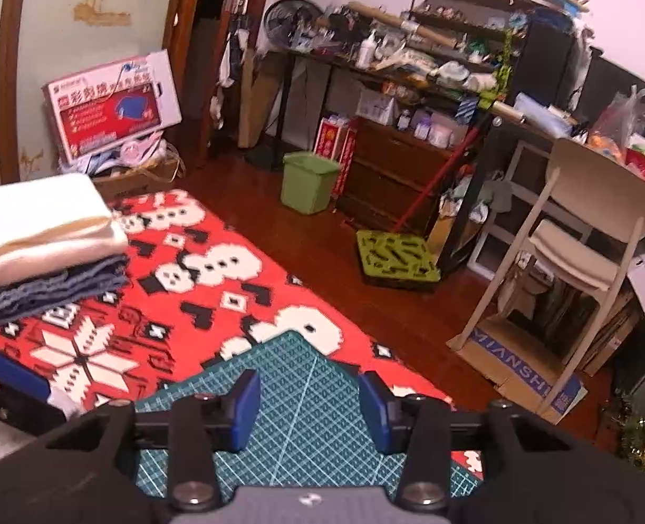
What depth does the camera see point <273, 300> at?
40.6 centimeters.

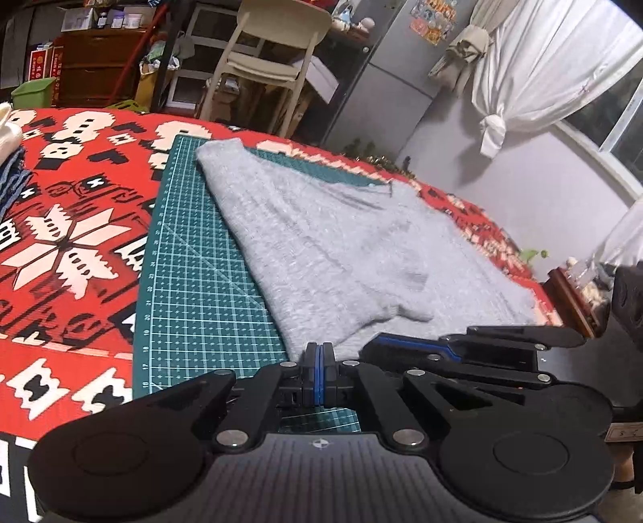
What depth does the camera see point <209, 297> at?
17.5 centimeters.

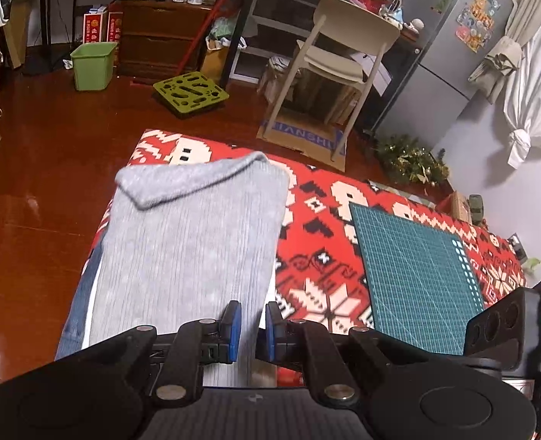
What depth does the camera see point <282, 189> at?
24.0 centimeters.

